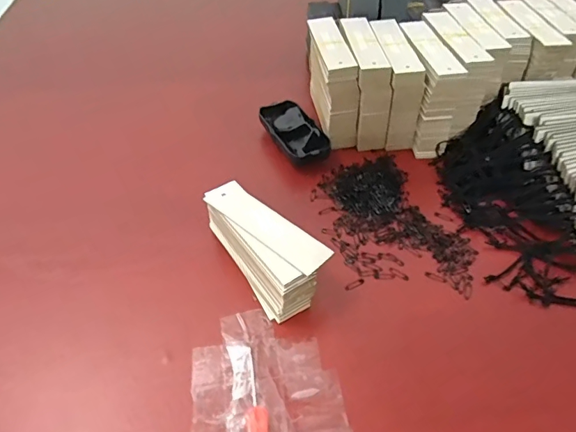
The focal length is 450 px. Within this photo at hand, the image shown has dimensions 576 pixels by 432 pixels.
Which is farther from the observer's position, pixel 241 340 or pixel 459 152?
pixel 459 152

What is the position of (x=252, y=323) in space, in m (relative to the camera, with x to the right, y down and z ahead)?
(-0.029, 0.089, 0.373)

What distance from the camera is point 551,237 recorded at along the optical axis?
1.400 ft

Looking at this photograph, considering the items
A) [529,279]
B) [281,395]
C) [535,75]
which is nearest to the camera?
[281,395]

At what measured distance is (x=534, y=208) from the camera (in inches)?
17.63

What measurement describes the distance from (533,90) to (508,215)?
6.26 inches

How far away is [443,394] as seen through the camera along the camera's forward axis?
0.340 meters

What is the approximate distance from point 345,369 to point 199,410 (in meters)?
0.112

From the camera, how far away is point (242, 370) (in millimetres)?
345

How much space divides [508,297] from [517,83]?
0.260 m

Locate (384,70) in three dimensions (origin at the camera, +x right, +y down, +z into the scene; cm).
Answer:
(10.0, -15.0, 46.7)

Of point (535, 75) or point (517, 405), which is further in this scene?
point (535, 75)

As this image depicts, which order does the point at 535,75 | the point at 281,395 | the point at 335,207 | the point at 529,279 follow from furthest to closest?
1. the point at 535,75
2. the point at 335,207
3. the point at 529,279
4. the point at 281,395

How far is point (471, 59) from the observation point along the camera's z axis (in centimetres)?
46.9

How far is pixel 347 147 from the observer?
53.2 centimetres

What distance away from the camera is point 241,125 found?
63.8 cm

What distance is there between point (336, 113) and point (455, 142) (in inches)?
5.52

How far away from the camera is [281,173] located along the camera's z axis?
0.510 m

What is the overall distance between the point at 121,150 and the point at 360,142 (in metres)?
0.359

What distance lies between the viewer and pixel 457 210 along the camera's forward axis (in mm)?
458

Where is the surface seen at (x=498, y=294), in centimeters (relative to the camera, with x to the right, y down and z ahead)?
(18.3, 6.8, 39.2)

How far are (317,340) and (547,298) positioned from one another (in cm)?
20.2

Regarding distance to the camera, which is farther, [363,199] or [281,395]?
[363,199]
